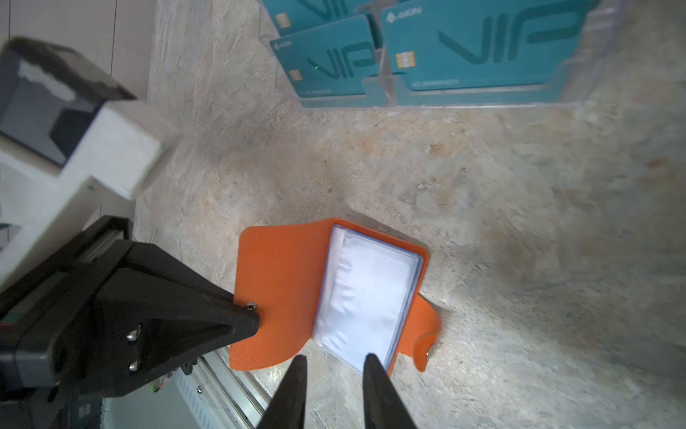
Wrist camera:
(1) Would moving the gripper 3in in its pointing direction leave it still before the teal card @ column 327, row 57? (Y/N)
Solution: Y.
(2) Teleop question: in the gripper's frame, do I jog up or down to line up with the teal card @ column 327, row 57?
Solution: Up.
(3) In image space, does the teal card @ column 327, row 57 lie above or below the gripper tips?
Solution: Above.
